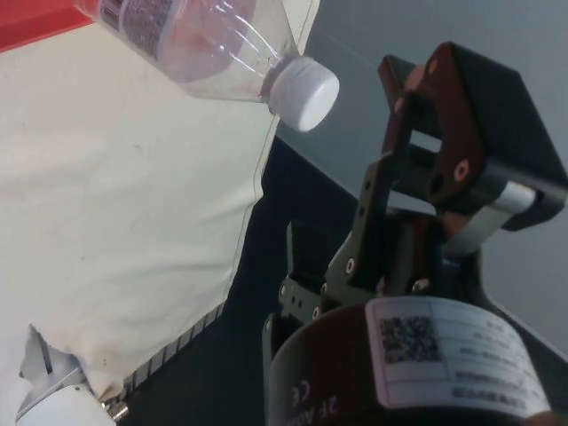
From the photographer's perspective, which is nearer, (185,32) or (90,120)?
(185,32)

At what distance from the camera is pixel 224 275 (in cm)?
109.7

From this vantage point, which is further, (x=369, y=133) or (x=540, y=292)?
(x=369, y=133)

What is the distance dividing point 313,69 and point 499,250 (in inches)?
45.96

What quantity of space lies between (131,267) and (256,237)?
65.7 cm

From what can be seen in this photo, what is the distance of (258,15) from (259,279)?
3.657ft

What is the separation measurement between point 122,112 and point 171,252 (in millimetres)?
335

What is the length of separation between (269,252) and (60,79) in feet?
3.169

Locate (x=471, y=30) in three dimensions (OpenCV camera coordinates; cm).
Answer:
(38.4, -39.7, 112.3)

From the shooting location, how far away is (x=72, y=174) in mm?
525

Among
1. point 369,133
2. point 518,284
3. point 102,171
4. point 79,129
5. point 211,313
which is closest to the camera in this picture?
point 79,129

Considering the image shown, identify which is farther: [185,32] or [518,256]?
[518,256]

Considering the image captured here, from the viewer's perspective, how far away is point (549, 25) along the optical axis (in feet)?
3.368

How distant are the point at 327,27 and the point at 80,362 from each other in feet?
3.173

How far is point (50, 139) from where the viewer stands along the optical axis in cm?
47.2

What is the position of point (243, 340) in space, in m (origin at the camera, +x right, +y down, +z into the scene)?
(-0.098, 0.273, 1.259)

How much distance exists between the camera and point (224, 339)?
1.250 meters

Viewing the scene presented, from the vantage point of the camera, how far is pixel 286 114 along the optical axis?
0.831 feet

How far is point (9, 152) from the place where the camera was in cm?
44.5

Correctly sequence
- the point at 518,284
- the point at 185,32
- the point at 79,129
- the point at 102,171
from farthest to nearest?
1. the point at 518,284
2. the point at 102,171
3. the point at 79,129
4. the point at 185,32

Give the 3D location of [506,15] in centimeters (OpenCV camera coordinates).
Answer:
(43.3, -40.7, 106.8)

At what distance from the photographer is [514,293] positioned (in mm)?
1324

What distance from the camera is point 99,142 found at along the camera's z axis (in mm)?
527
